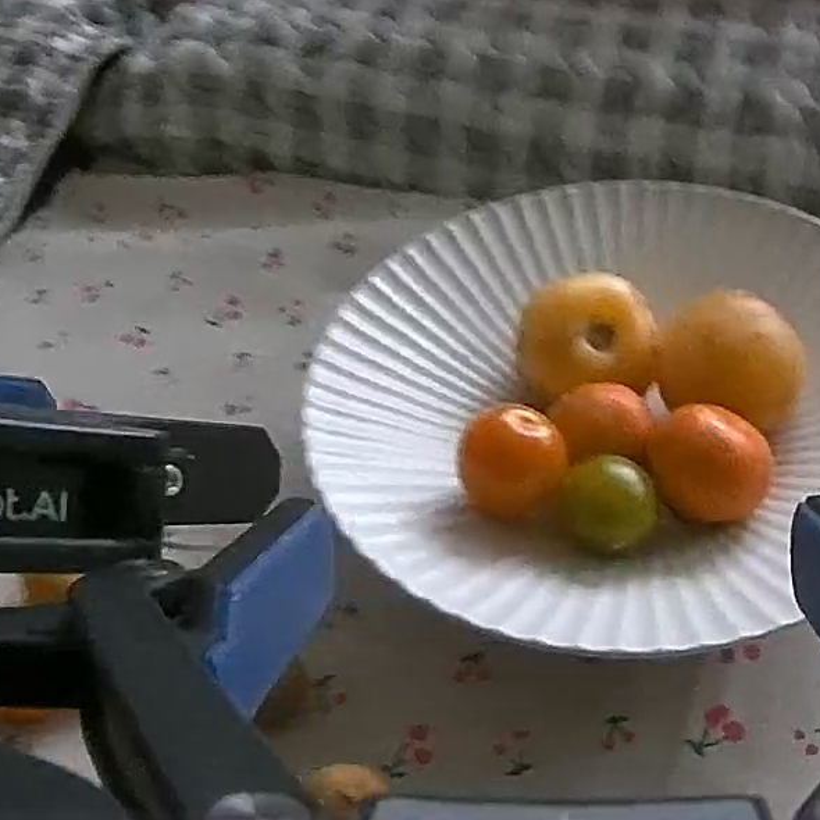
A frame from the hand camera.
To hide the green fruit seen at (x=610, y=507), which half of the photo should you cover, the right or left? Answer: right
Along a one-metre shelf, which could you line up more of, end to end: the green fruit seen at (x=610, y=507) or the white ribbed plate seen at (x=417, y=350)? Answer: the green fruit
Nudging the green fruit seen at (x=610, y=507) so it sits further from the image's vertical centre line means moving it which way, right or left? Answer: right
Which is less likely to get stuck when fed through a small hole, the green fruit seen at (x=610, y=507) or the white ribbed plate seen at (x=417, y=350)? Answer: the green fruit
